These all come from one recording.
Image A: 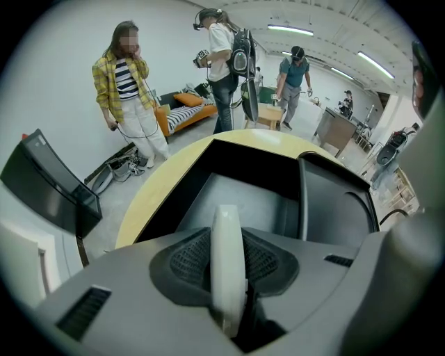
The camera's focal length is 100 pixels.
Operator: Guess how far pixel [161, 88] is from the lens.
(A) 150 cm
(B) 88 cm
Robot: A
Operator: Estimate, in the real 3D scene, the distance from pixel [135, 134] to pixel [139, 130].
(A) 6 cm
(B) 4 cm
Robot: A
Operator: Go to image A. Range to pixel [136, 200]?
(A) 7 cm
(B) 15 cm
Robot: B
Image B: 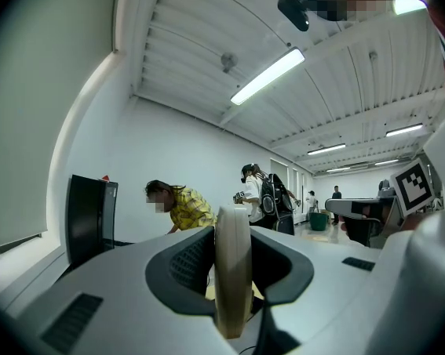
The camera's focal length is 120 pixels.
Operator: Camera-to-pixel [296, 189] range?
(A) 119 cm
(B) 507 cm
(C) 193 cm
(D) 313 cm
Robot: B
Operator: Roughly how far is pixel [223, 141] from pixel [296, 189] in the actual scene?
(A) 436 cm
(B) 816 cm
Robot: A
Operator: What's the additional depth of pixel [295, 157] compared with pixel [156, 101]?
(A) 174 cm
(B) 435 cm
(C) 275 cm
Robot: C
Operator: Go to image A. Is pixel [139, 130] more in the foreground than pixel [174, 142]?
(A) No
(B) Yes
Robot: B
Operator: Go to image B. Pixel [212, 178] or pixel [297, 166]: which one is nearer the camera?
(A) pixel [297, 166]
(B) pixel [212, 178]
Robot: B
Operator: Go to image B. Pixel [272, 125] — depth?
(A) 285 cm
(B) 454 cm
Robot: A
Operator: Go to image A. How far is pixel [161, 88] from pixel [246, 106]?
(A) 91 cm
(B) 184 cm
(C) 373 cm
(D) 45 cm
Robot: B
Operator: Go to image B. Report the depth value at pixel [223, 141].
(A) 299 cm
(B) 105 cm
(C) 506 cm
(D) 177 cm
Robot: A
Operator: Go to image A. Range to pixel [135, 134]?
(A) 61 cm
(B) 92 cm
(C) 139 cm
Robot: B
